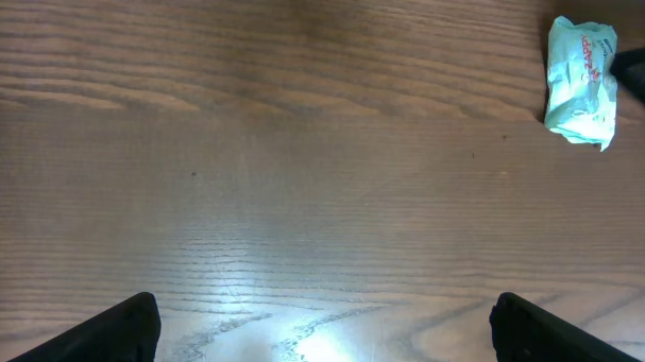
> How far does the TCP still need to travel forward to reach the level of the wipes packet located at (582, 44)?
Ignoring sideways offset, the wipes packet located at (582, 44) is ahead of the fingertips along the approach axis by 27.4 cm.
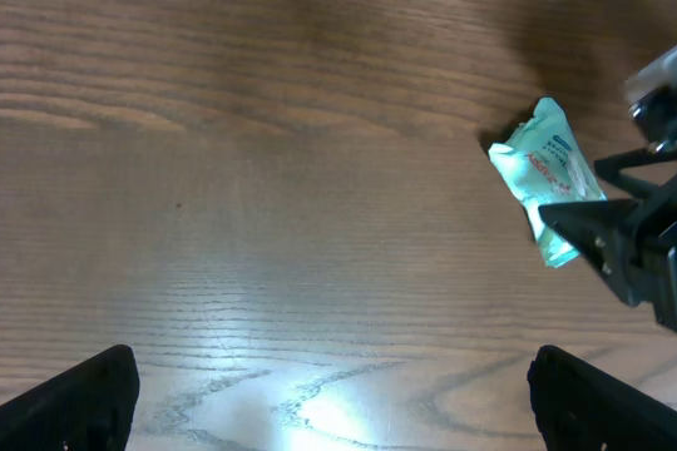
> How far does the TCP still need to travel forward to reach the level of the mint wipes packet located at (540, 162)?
Ignoring sideways offset, the mint wipes packet located at (540, 162) is ahead of the fingertips along the approach axis by 22.5 cm.
